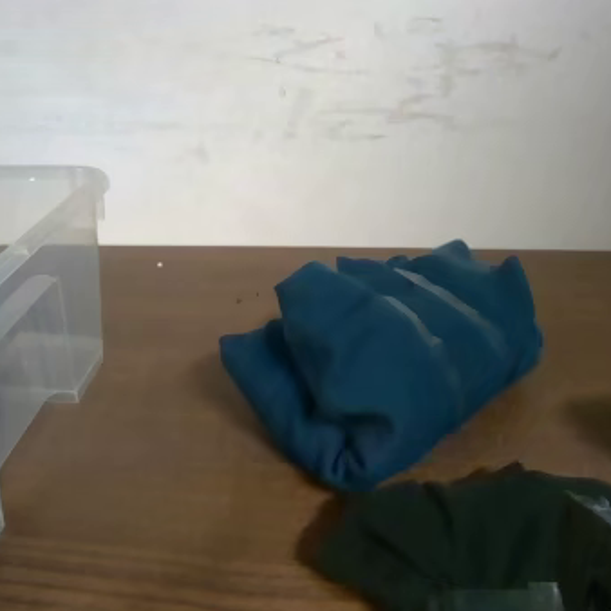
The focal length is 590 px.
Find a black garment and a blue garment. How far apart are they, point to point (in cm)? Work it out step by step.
Black garment: pixel (429, 539), depth ≈ 25.6 cm
Blue garment: pixel (404, 335), depth ≈ 30.5 cm
Difference across the image ≈ 8.8 cm
Depth difference = 30.5 - 25.6 = 4.9 cm
Distance = sqrt(difference across the image^2 + depth difference^2) = sqrt(8.8^2 + 4.9^2) = 10.1 cm
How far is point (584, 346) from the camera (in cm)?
43.8
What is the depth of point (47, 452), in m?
0.355
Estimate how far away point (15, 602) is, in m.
0.267
